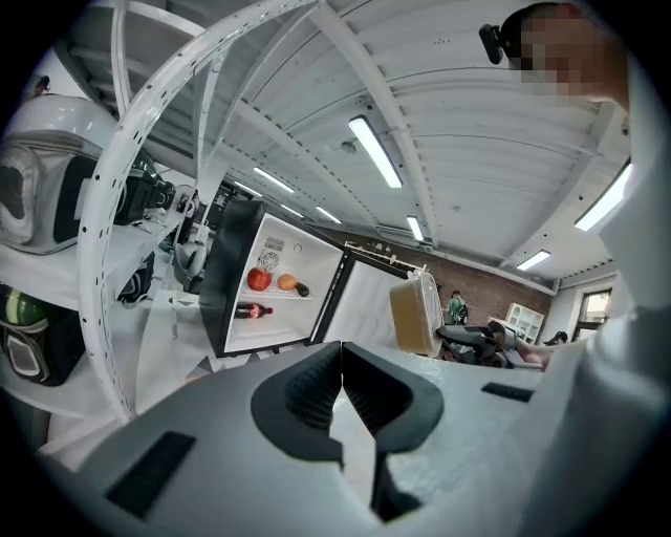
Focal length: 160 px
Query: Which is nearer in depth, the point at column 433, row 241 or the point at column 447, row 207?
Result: The point at column 447, row 207
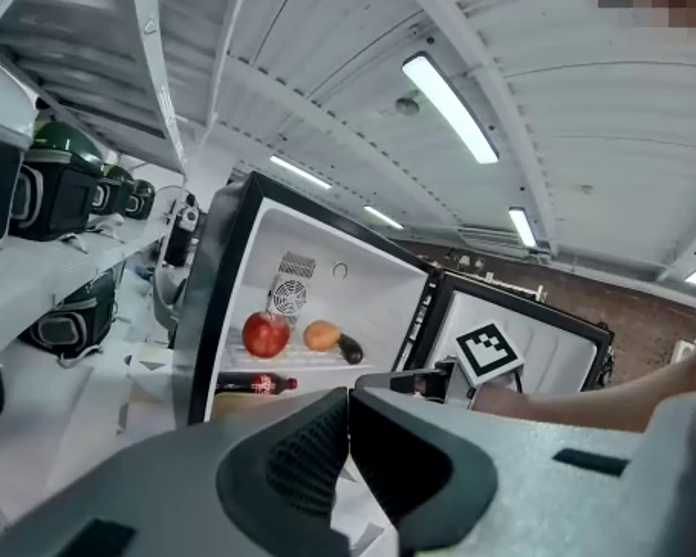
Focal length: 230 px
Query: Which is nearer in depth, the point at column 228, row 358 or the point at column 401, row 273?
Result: The point at column 228, row 358
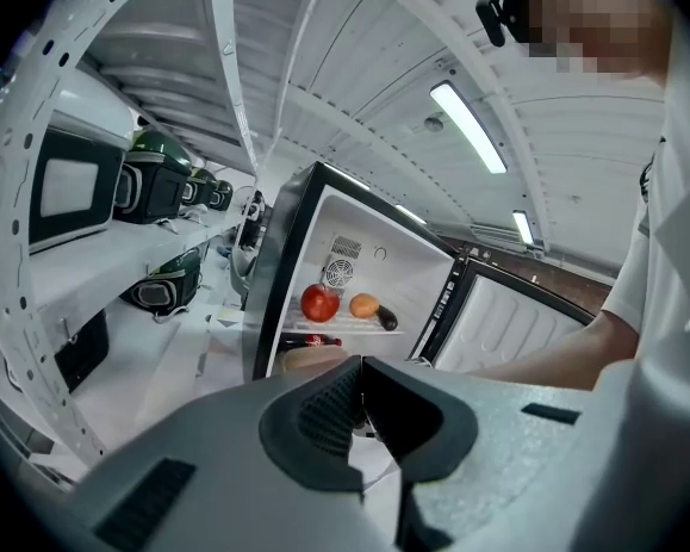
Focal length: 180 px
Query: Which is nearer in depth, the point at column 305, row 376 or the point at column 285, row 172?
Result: The point at column 305, row 376
